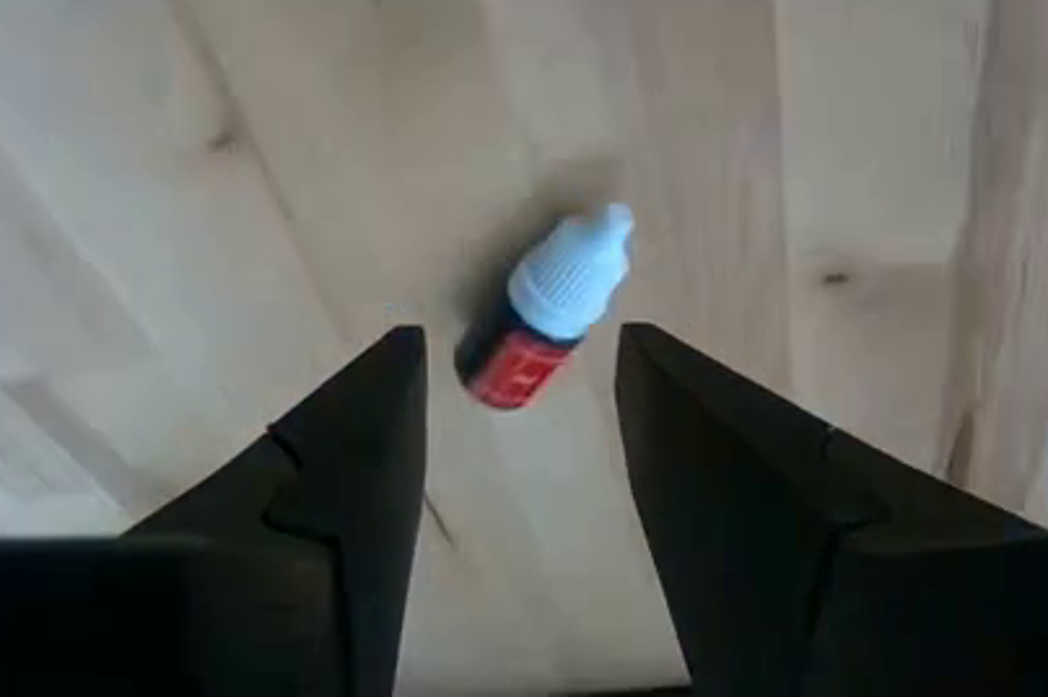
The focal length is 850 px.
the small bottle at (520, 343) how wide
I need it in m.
It's about 0.017 m across.
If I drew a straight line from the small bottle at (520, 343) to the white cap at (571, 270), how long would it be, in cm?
About 1.8 cm.
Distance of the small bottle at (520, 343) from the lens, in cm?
15.8 cm or so.
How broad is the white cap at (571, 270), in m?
0.015 m, roughly.
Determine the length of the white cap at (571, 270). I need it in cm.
I'd guess 2.6 cm.
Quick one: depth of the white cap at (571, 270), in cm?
Somewhere near 14.9 cm.
